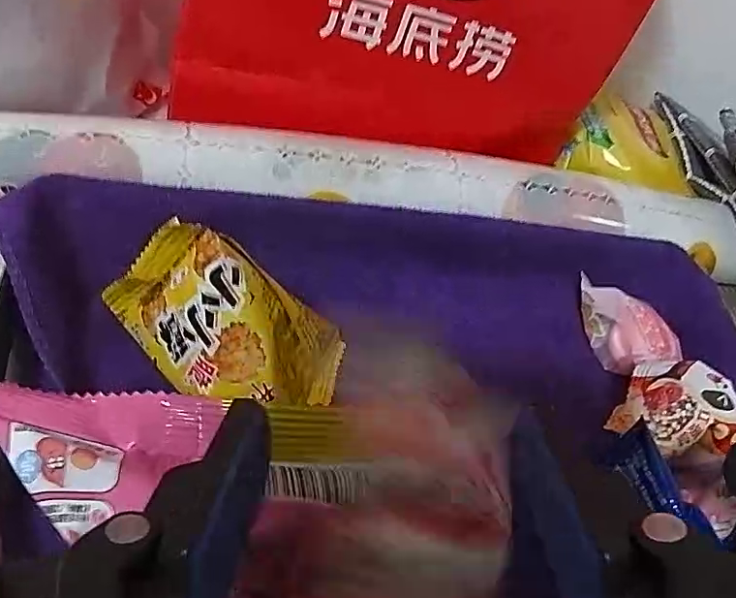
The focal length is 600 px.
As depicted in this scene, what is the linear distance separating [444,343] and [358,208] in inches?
2.63

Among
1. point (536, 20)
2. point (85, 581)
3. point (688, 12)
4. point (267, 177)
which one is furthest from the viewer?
point (688, 12)

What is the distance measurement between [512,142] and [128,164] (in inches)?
8.03

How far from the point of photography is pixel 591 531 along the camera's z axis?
3.03 inches

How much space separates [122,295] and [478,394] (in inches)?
5.60

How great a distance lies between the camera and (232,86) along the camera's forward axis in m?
0.271

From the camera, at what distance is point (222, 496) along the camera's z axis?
87 mm

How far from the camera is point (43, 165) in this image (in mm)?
200

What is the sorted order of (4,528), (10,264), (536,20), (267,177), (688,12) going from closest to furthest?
(4,528) < (10,264) < (267,177) < (536,20) < (688,12)

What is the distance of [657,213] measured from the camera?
1.050ft

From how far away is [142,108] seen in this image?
0.302 meters

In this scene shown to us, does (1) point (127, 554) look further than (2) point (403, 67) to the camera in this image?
No

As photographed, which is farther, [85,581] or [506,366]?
[506,366]

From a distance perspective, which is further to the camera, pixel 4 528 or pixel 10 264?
pixel 10 264

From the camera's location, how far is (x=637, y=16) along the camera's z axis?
10.31 inches

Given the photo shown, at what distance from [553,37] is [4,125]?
259 millimetres

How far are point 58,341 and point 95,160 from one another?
0.244 feet

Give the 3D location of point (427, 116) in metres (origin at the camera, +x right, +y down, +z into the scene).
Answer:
(0.030, -0.094, 0.296)

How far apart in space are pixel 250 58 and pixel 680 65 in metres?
0.369

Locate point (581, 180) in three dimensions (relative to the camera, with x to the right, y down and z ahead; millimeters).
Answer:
(116, -64, 305)

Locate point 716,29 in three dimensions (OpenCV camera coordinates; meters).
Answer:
(0.291, -0.223, 0.398)

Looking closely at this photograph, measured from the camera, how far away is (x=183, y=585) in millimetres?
71

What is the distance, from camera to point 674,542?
0.071 meters
